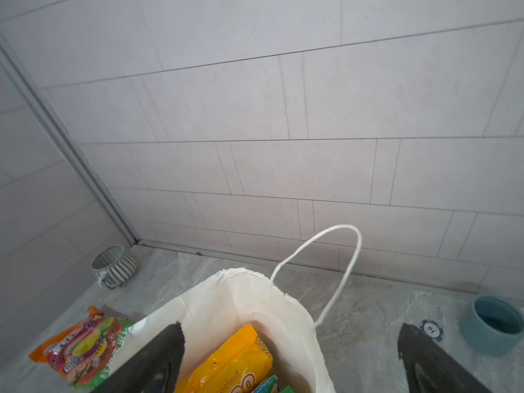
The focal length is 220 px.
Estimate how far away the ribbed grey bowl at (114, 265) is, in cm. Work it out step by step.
Actual size ≈ 11.5 cm
Edge pixels: (104, 250), (124, 282)
Apparent size = sqrt((124 - 104)^2 + (282 - 250)^2) = 38 px
Depth = focal length * actual size / apparent size = 220 * 11.5 / 38 = 66.6 cm
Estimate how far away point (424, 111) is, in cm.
34.0
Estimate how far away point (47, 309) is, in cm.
60.9
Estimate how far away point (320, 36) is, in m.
0.33
